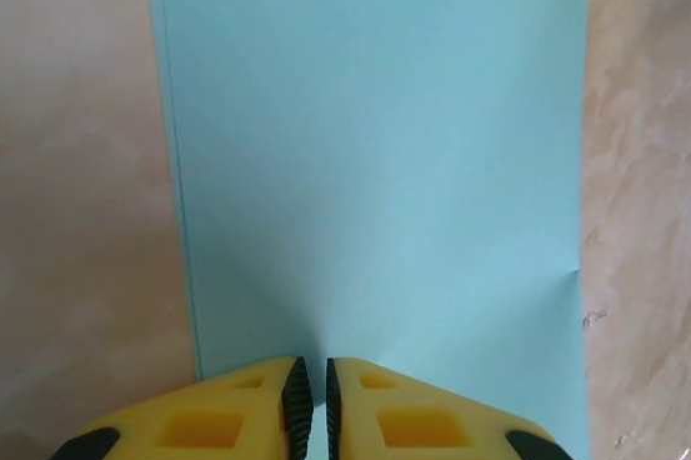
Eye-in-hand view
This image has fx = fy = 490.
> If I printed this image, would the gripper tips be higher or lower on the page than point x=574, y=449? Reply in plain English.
The gripper tips are higher in the image.
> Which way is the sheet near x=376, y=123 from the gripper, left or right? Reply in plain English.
Measured against the claw, the sheet near x=376, y=123 lies right.
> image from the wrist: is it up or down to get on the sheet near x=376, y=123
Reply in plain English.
In image space, the end effector points at the sheet near x=376, y=123 after moving up.
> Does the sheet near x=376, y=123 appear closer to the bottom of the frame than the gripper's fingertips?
No.
